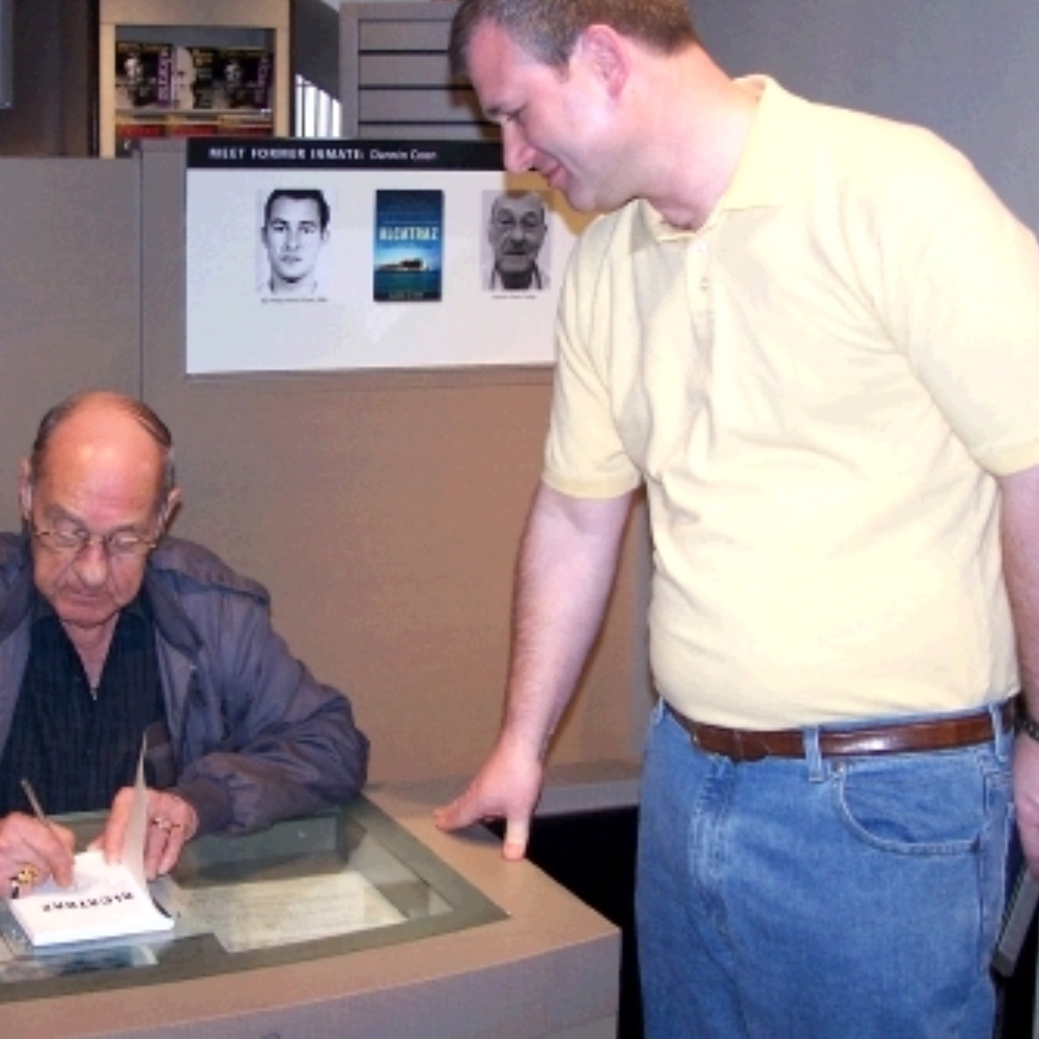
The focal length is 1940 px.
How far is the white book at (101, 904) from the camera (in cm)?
173.2
